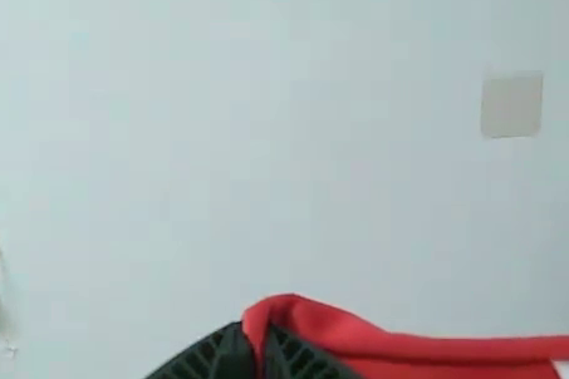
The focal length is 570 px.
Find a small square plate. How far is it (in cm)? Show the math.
Location: (514, 106)
Edge pixels: (511, 74), (511, 137)
Span in the image = 137 - 74 = 63 px
Actual span: about 6.0 cm
Depth = focal length * actual span / span in the image = 570 * 6.0 / 63 = 54.3 cm
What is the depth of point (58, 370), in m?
0.641
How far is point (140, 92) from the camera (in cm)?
56.1
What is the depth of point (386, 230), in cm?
59.1
